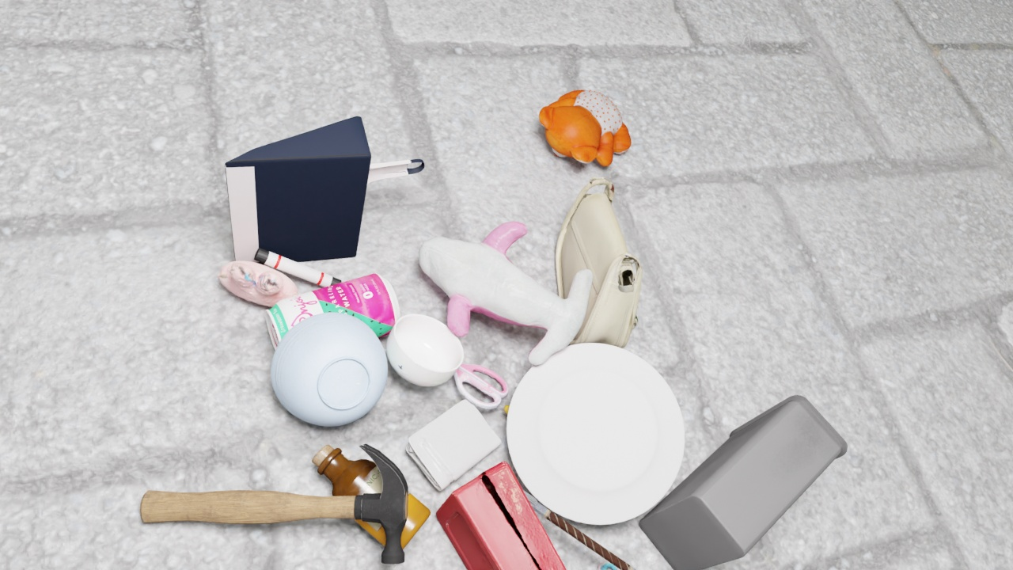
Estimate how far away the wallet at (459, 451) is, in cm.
97.5
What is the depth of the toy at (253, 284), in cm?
97.9
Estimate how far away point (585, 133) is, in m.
1.25
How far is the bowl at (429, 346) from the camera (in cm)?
98.5
